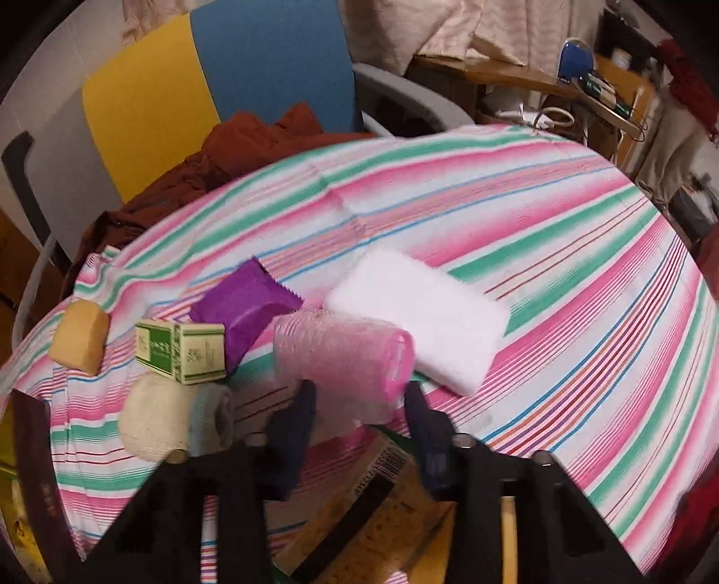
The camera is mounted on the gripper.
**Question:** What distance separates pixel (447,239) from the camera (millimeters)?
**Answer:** 193 mm.

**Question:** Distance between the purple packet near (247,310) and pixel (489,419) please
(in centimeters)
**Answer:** 15.4 cm.

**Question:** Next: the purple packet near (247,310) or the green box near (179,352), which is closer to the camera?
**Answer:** The green box.

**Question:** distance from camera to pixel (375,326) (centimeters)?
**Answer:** 11.8 cm.

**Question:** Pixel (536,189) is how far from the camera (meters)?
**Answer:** 0.216 m.

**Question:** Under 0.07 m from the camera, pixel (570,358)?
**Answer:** No.

